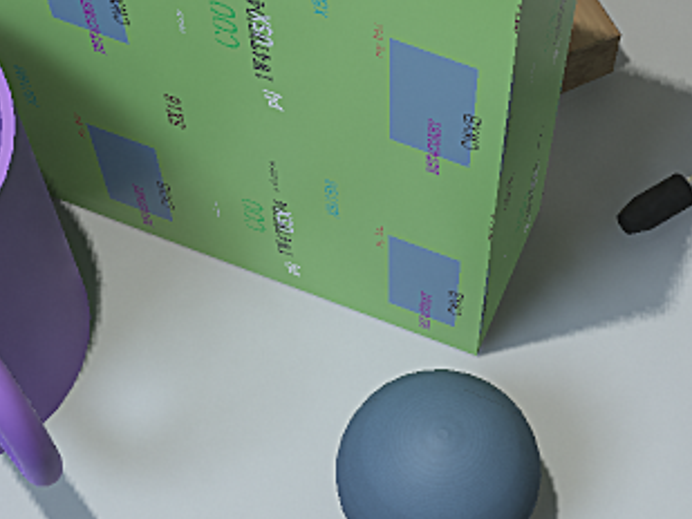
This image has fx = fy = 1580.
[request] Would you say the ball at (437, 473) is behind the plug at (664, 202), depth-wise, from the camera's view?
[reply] no
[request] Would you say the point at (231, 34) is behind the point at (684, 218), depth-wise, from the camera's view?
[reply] no
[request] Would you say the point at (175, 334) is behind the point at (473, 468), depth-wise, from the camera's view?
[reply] yes
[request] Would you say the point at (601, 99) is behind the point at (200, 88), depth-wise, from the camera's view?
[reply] yes
